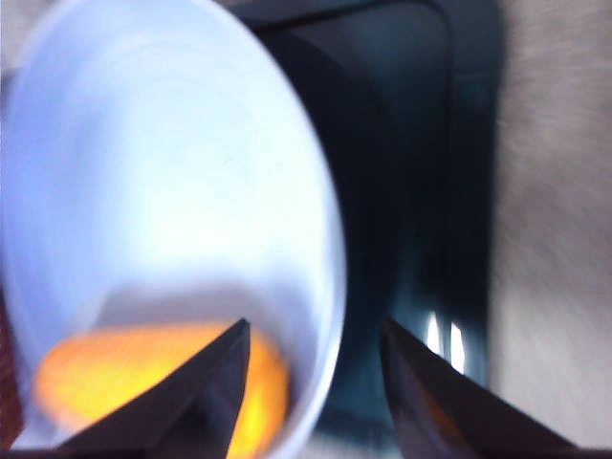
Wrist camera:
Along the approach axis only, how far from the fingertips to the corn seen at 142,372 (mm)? Roughly 17 millimetres ahead of the tips.
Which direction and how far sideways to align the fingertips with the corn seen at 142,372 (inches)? Close to 2.3 inches left.
